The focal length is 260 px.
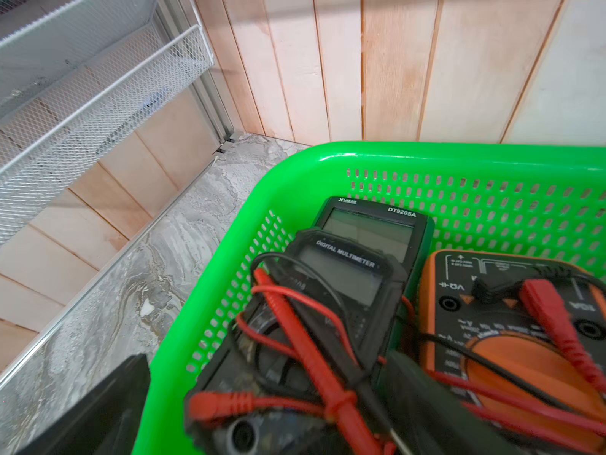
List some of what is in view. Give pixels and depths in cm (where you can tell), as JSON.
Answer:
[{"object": "red leads", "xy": [304, 347]}, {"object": "basket", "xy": [432, 155], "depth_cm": 19.5}]

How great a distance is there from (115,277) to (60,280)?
9.7cm

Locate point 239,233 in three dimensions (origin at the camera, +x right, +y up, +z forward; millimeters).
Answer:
(-48, -4, 185)

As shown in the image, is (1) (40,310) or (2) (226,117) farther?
(2) (226,117)

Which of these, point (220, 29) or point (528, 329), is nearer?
point (528, 329)

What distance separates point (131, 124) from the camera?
0.28m

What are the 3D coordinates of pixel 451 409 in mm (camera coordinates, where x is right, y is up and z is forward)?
(38, -44, 73)

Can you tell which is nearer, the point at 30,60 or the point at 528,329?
the point at 528,329

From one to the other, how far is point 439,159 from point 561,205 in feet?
0.24

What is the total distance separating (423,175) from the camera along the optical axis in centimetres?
20.3

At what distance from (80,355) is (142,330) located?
85 millimetres

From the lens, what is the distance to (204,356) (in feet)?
0.50

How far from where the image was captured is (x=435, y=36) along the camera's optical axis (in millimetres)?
254

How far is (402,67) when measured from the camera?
28.3cm

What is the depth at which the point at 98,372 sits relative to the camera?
25.7cm

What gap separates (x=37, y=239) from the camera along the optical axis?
0.982 ft

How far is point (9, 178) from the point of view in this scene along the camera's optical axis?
8.14 inches

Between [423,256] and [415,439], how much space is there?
0.12 meters
